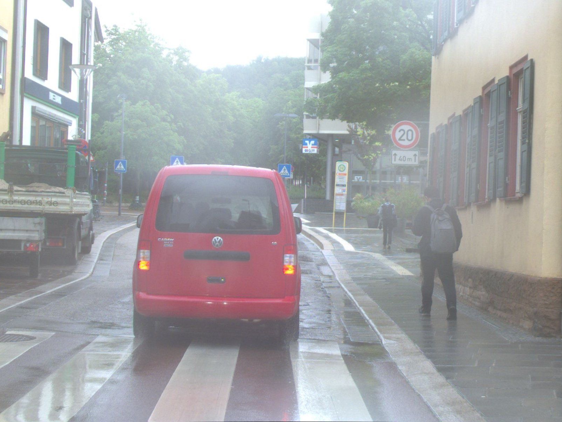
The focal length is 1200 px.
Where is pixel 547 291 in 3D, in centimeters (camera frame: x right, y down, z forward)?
(284, 85, 1284)

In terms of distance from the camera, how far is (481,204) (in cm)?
1762

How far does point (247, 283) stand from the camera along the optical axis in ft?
38.1

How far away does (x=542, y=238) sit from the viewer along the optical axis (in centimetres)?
1345

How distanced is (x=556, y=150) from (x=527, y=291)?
187cm

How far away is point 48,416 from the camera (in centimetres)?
802

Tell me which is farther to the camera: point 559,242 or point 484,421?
point 559,242

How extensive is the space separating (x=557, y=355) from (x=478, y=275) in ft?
15.8

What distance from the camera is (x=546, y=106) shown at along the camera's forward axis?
44.8 ft

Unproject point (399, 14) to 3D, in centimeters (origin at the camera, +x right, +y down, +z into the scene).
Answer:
(302, -495, 3062)

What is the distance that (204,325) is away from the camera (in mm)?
11658

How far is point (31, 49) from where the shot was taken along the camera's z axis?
123 ft

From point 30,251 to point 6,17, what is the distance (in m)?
17.6

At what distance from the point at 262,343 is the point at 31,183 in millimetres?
14611

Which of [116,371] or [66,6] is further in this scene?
[66,6]

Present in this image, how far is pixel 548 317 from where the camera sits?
12795 millimetres

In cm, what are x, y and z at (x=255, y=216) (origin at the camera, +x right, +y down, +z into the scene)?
(-24, 5, 1166)

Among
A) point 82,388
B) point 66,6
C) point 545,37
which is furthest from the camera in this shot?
point 66,6

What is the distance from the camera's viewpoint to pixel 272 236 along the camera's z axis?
38.2ft

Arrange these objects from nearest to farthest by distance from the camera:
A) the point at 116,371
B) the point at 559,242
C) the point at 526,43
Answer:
1. the point at 116,371
2. the point at 559,242
3. the point at 526,43

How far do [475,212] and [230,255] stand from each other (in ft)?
25.2

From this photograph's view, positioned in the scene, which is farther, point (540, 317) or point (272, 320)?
point (540, 317)

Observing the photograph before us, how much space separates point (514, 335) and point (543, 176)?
1.84 m
